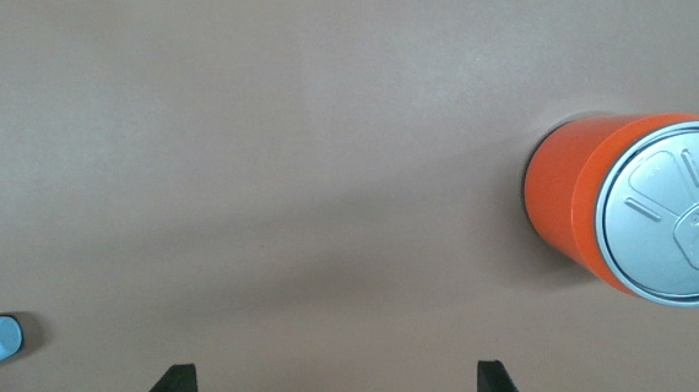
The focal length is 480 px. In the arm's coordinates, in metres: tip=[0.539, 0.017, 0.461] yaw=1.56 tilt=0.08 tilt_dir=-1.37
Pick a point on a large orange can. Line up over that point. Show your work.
Large orange can: at (645, 197)
Where the gripper would land: (385, 195)
Gap right in the picture ≈ 0.237 m
Gap up in the picture ≈ 0.022 m
Picture right, in the arm's axes = (cos(yaw), sin(yaw)) = (cos(1.56), sin(1.56)) = (0.011, 1.000)
Picture up, in the arm's axes = (-sin(yaw), cos(yaw)) = (-1.000, 0.011)
Move = gap right × picture right + gap up × picture up = 0.237 × (0.011, 1.000) + 0.022 × (-1.000, 0.011) = (-0.019, 0.237) m
New position = tip + move = (0.539, 0.017) + (-0.019, 0.237) = (0.520, 0.254) m
Length of the move = √((-0.019)² + 0.237²) = 0.238 m
Lined up already (within 0.02 m)? 0.238 ≥ 0.02, so no
